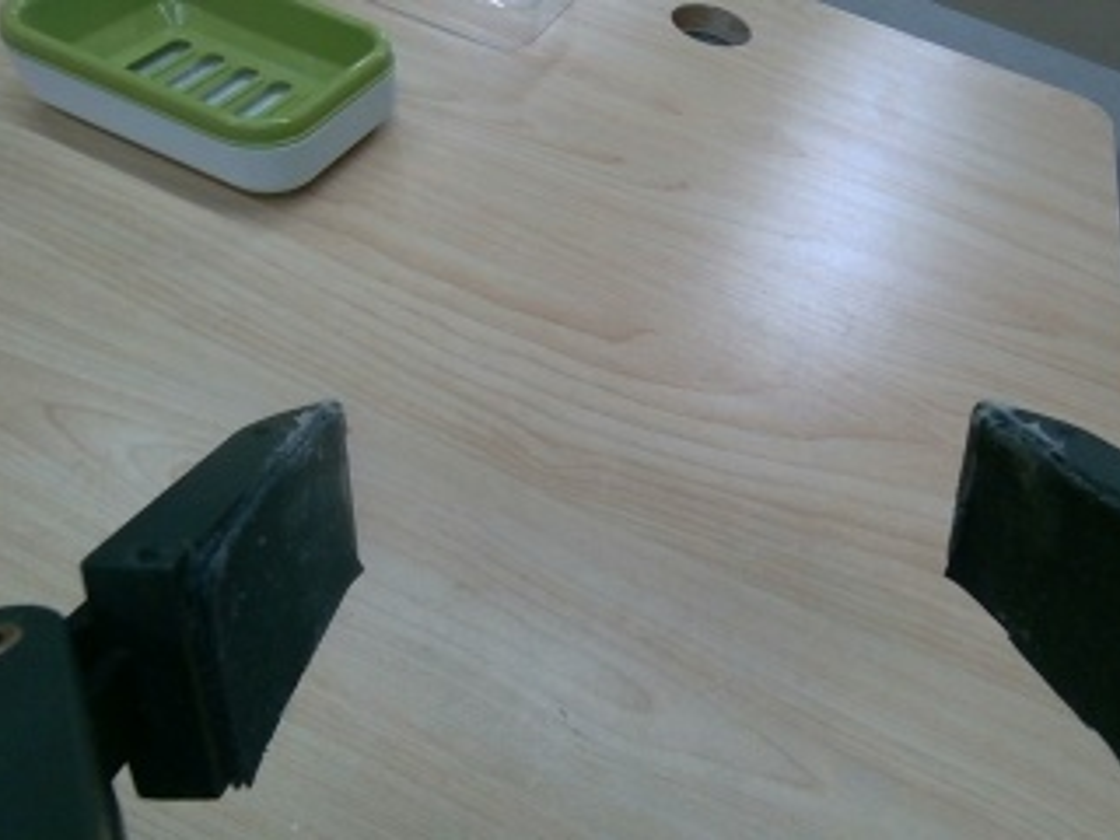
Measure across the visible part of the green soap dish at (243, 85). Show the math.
Actual span ≈ 13.3 cm
Edge pixels: (36, 96), (390, 96)
Apparent span = 390 − 36 = 354 px
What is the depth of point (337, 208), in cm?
30.1
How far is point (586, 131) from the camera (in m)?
0.358
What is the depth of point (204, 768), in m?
0.066
